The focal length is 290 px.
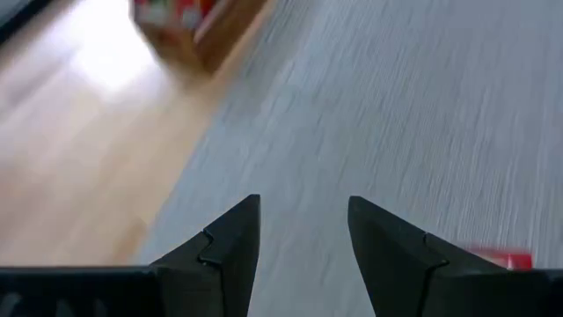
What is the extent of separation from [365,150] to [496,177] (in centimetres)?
11.2

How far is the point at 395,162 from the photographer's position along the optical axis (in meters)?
0.256

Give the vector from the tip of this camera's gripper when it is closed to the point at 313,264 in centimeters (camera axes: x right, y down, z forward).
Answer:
(1.4, 6.5, 12.0)

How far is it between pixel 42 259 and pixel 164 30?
0.793 ft

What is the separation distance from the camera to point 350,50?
1.014 feet

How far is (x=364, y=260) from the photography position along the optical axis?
90 millimetres

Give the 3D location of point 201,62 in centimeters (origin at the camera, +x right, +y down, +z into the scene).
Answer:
(-8.2, -9.8, 28.1)

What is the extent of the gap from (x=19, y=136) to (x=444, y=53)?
464 millimetres

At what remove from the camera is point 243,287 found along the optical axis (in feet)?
0.259

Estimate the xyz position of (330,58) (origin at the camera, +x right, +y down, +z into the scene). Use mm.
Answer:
(51, -111, 308)

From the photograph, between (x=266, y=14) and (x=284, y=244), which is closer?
(x=284, y=244)

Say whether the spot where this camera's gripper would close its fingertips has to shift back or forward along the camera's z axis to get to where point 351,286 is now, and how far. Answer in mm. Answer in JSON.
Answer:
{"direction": "forward", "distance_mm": 111}

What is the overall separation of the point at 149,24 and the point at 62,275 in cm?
30.5

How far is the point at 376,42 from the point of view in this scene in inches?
12.20

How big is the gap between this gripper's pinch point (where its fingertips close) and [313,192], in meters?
0.144

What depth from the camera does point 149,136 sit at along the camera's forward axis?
0.291m

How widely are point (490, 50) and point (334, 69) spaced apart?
0.161 m

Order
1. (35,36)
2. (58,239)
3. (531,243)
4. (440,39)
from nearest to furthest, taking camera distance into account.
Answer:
(531,243) < (58,239) < (440,39) < (35,36)

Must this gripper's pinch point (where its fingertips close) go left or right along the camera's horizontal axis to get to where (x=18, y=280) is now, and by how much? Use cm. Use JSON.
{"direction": "left", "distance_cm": 4.2}

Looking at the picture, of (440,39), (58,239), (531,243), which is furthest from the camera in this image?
(440,39)

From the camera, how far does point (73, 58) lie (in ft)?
1.128

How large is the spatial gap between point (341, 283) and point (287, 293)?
44mm

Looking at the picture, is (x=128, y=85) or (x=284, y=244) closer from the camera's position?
(x=284, y=244)

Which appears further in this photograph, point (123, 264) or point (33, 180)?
point (33, 180)

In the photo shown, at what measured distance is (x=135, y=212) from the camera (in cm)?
26.1

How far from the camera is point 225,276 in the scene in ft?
0.198

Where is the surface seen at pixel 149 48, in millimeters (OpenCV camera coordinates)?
(-161, -134, 338)
